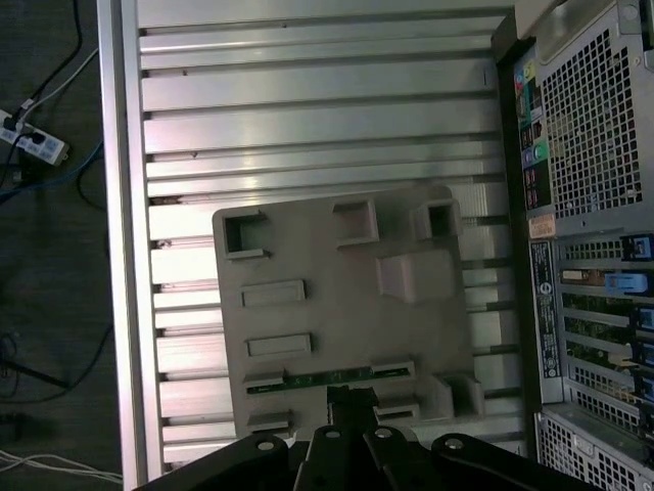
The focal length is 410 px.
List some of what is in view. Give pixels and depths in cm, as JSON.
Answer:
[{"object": "grey tray", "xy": [307, 247], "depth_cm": 36.1}]

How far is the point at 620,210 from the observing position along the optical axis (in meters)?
0.246

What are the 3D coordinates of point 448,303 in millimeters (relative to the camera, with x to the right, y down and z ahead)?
(110, 47, 364)

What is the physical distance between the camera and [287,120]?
37.3 cm

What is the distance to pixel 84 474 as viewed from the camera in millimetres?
1157

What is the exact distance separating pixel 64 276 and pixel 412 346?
116.7cm

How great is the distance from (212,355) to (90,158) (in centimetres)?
108.4

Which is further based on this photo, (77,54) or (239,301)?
(77,54)

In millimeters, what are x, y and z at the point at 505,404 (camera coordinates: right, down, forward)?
(164, 140, 367)

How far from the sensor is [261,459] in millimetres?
98

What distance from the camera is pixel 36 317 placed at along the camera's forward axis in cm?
116.6

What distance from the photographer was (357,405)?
14.2 cm

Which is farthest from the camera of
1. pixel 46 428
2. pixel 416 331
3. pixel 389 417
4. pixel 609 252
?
pixel 46 428

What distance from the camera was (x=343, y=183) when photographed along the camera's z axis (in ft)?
1.222

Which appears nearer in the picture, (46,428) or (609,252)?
(609,252)

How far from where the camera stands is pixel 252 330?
356 millimetres

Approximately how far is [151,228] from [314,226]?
14.8cm

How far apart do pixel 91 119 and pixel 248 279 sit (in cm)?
113.1
